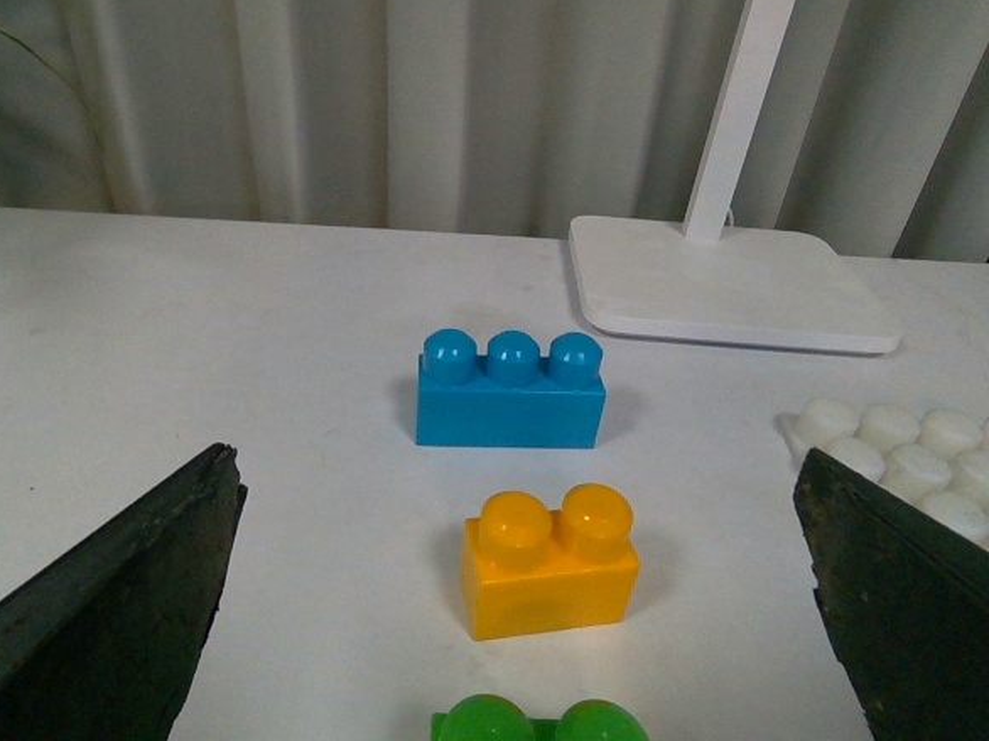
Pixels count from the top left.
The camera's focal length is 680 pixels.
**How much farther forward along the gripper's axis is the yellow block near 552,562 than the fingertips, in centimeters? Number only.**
9.7

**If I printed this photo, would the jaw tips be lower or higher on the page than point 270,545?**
higher

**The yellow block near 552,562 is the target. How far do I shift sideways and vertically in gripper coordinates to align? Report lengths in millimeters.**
right: 29; down: 128

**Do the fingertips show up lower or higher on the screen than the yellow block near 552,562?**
higher

